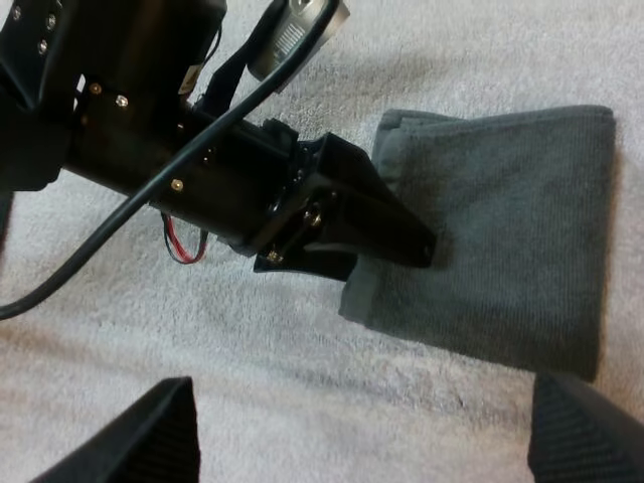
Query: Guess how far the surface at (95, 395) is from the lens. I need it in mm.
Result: 423
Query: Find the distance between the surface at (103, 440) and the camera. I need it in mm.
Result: 85
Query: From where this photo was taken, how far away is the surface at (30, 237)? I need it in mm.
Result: 469
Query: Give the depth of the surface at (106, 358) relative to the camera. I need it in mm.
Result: 425
